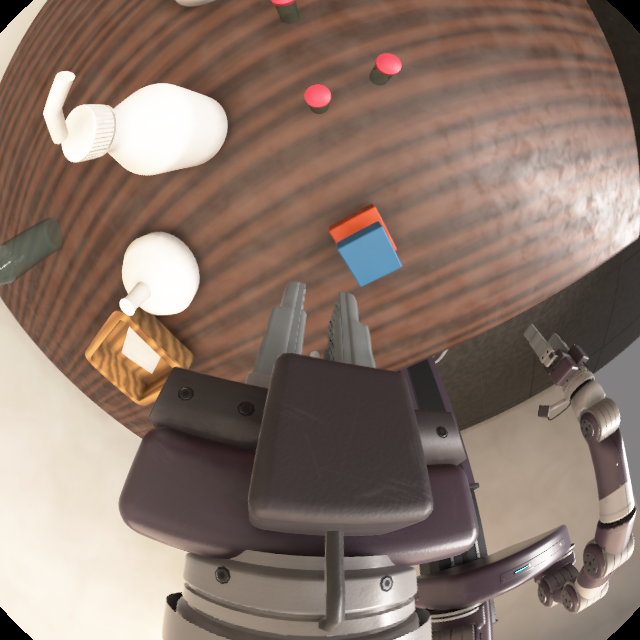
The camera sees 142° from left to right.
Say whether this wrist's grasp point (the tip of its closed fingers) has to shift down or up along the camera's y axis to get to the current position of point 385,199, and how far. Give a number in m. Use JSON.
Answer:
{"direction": "up", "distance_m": 0.142}

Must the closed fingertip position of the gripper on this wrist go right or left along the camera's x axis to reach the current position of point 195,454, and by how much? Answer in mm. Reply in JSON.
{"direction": "left", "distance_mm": 28}

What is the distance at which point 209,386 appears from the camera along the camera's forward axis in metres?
0.07

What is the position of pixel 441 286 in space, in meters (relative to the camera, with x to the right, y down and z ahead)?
(0.184, -0.051, 0.361)

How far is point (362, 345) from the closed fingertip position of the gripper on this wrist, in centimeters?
5.2

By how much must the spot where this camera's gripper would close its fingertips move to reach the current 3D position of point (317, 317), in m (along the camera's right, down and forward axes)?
(-0.002, 0.004, 0.243)

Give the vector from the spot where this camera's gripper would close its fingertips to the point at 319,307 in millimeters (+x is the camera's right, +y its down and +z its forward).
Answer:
(1, -11, 232)

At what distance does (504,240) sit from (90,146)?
47.7 centimetres

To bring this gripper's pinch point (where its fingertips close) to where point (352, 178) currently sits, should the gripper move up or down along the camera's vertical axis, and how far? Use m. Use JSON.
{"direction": "up", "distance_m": 0.162}

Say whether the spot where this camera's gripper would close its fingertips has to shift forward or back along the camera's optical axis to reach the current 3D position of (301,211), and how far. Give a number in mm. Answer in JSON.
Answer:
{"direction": "forward", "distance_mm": 147}

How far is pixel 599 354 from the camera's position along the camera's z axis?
1.52 metres

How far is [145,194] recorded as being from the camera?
280mm

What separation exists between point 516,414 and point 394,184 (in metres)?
2.57

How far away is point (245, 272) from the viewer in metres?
0.36

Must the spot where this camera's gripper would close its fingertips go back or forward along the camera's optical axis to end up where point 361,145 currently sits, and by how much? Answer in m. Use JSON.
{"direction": "forward", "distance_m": 0.095}

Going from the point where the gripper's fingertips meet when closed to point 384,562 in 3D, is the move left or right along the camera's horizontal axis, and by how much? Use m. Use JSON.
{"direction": "right", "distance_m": 0.016}

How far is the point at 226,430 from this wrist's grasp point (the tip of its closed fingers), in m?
0.11

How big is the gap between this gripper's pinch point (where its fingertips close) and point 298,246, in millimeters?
199

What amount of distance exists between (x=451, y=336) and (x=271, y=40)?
20.46 inches

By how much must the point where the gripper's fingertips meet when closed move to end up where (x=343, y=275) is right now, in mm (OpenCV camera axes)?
(34, -54, 199)
